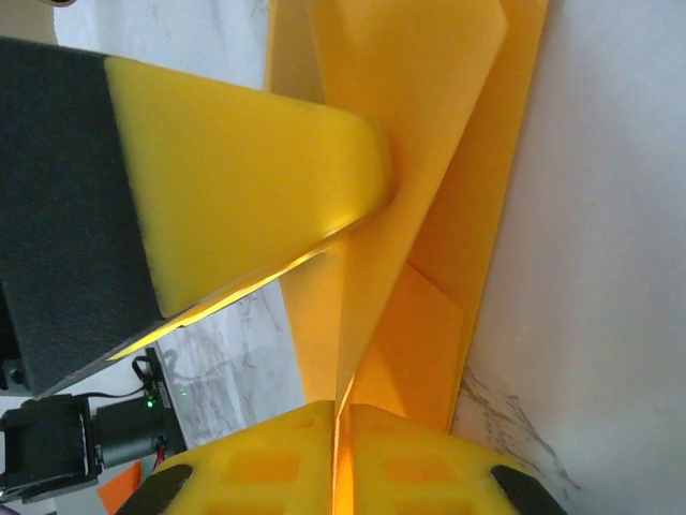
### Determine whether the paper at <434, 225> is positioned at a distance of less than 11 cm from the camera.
yes

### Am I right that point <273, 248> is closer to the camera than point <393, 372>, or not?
yes

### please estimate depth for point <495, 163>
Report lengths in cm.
about 6.4 cm

